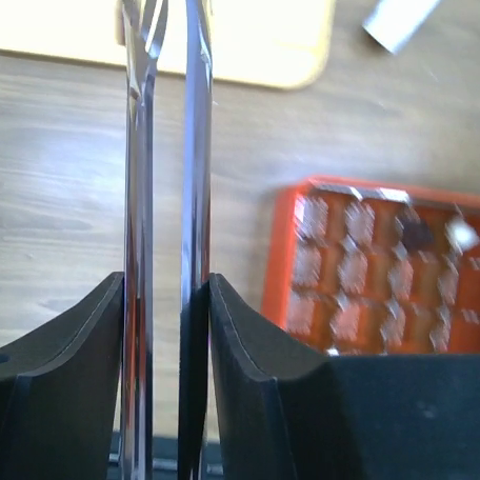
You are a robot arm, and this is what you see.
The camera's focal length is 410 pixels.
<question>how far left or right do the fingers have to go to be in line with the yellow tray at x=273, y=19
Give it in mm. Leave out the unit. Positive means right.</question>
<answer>84</answer>
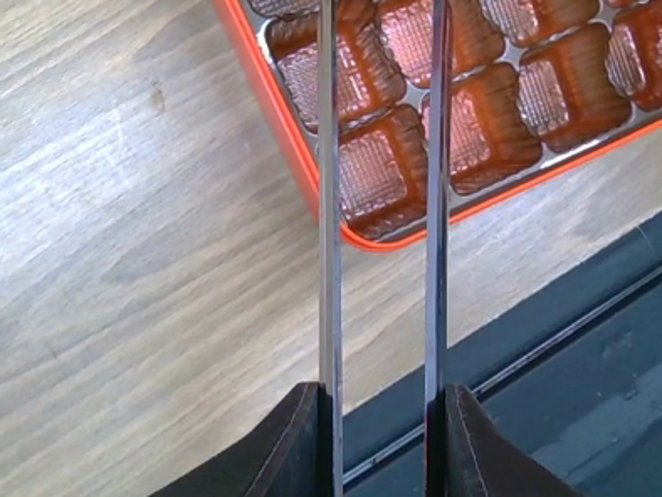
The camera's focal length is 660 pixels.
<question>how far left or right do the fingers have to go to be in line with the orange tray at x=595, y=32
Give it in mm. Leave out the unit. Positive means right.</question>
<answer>84</answer>
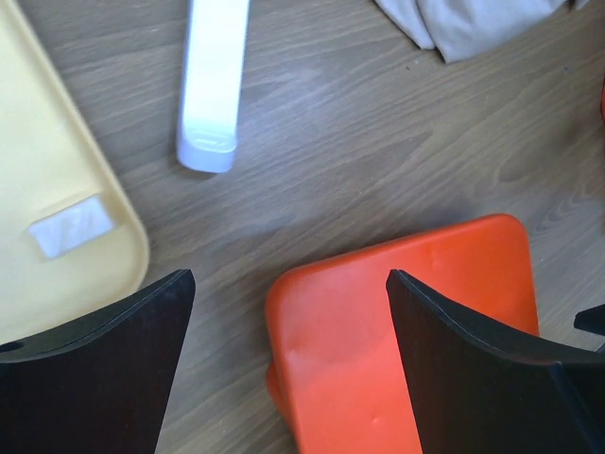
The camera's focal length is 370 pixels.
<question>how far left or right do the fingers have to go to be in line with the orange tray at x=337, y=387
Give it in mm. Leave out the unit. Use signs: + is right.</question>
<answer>23</answer>
